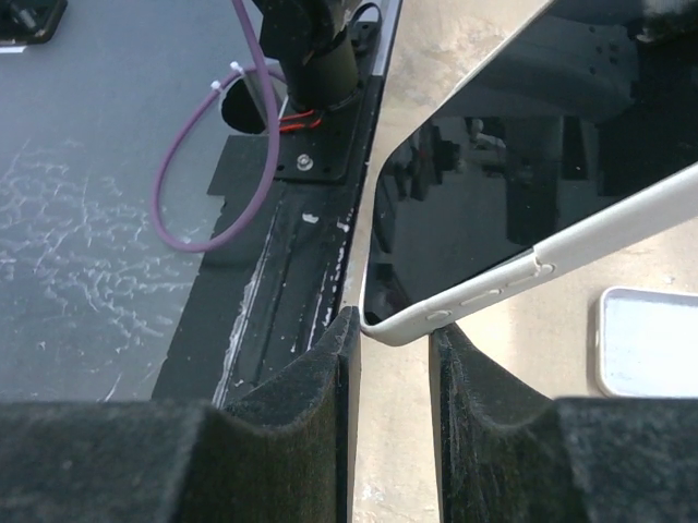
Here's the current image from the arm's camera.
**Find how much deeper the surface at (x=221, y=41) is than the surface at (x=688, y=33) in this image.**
around 431 mm

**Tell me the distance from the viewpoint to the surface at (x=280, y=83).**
around 461 mm

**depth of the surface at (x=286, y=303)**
around 348 mm

